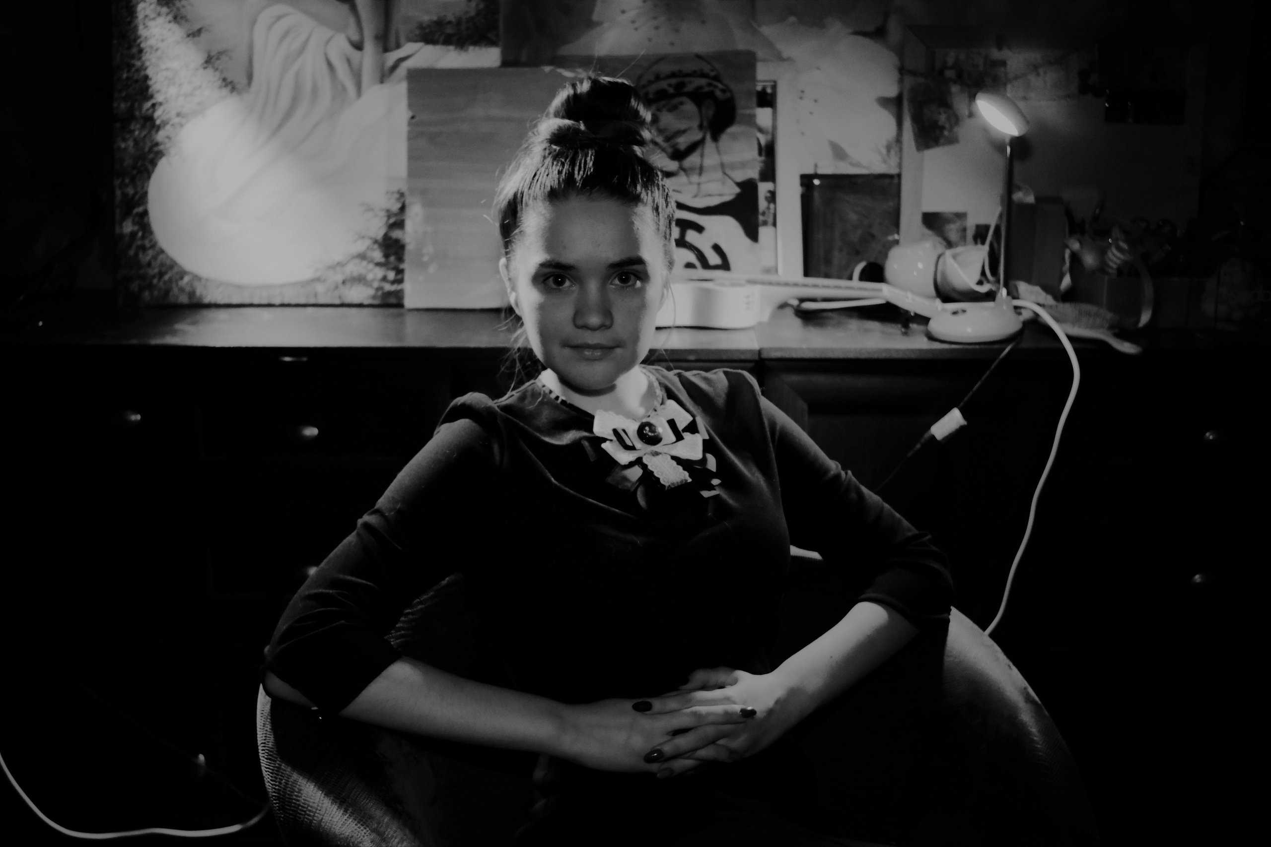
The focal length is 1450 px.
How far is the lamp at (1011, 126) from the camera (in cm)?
196.6
